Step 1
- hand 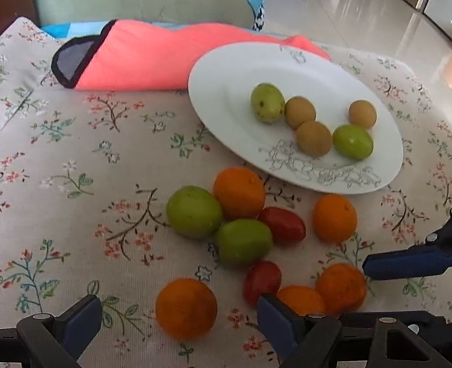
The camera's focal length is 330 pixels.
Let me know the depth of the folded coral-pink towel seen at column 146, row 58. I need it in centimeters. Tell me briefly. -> Estimated at 28.7 cm.
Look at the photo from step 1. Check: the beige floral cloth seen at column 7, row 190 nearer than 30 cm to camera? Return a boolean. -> True
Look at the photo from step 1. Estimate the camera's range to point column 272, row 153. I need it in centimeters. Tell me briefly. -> Depth: 24.0 cm.
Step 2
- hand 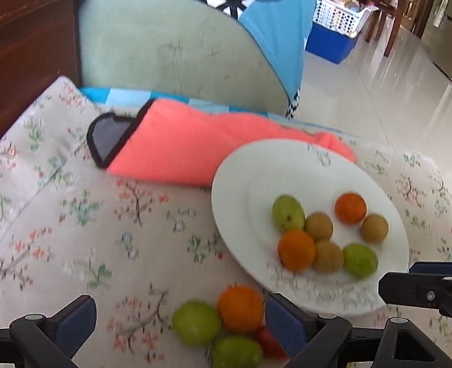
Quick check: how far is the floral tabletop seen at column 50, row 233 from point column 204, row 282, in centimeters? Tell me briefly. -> The distance is about 13.7 cm.
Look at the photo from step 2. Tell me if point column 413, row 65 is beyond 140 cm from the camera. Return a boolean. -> True
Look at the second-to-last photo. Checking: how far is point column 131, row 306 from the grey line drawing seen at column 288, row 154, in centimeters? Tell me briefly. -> My estimate is 16.0 cm.
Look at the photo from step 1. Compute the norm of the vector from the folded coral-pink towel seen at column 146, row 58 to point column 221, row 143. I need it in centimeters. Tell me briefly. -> Straight line: 11.5 cm.
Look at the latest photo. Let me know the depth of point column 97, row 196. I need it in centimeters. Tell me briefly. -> Looks like 28.6 cm.
